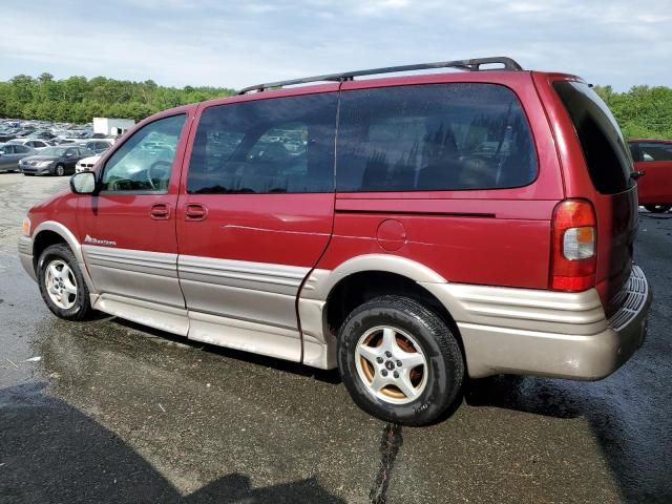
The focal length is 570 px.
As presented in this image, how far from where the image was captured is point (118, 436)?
10.0 feet

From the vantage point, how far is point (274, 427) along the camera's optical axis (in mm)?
3172

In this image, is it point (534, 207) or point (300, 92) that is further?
point (300, 92)

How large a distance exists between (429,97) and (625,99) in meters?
40.2

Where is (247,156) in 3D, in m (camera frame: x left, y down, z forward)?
(0.57, -0.61, 3.71)

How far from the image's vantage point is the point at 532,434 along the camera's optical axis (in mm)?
3139

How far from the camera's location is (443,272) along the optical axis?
9.56 ft

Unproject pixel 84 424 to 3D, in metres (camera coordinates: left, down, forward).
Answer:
(1.39, 0.95, 3.18)

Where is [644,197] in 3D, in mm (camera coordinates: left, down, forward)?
(-6854, -1203, 12781)

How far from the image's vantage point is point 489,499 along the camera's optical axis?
101 inches

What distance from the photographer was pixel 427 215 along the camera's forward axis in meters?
2.94

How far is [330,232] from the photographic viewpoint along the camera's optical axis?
3.24 metres

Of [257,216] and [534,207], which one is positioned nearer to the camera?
[534,207]

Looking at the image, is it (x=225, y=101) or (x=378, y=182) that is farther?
(x=225, y=101)

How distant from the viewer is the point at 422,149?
3.04m

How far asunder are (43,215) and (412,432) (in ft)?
12.2

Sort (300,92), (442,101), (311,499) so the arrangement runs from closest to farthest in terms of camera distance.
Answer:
1. (311,499)
2. (442,101)
3. (300,92)

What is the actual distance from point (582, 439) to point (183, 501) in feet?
6.80

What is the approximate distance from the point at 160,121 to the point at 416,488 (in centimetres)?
312

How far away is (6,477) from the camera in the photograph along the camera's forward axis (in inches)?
105

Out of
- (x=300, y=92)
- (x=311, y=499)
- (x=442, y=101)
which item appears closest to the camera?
(x=311, y=499)

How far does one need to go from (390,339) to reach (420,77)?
1445 millimetres

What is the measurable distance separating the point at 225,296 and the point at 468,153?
181 cm
